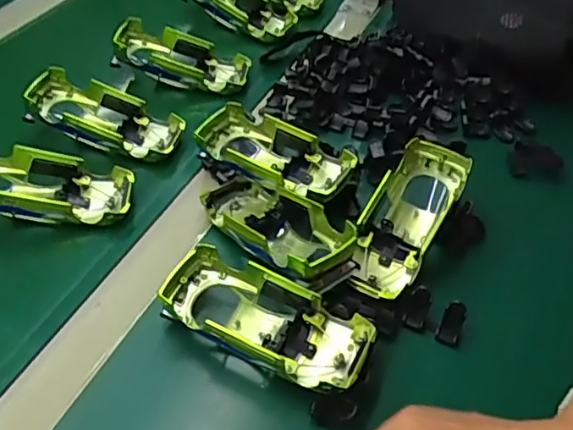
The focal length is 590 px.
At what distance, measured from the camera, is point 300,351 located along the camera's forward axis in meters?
0.364

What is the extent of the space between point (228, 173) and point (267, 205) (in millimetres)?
47

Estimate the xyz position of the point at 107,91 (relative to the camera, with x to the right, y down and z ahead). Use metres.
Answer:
(-0.163, -0.112, 0.533)

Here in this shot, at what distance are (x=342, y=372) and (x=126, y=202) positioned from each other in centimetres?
22.0

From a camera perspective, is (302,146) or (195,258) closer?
(195,258)

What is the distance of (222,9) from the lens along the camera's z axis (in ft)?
2.191

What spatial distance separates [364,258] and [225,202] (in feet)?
0.390

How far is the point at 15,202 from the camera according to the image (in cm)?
43.1

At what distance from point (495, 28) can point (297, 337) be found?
1.280ft

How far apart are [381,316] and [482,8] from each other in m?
0.380

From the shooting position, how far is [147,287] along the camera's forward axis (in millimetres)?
417

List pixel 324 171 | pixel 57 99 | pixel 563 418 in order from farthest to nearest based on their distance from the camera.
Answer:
pixel 57 99, pixel 324 171, pixel 563 418

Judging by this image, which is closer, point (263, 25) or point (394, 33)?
point (394, 33)

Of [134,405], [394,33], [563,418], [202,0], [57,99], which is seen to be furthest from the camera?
[202,0]

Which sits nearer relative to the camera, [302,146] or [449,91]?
[302,146]

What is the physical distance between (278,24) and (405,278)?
1.269ft

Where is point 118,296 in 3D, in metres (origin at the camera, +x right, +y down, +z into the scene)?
(-0.117, 0.057, 0.410)

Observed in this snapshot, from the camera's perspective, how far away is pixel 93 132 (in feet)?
1.649

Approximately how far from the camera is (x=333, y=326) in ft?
1.225

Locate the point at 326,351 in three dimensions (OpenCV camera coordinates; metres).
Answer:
(0.025, 0.086, 0.367)

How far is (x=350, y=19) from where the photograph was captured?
72.3cm

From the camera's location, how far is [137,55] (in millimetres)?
599

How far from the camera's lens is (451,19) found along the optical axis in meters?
0.613
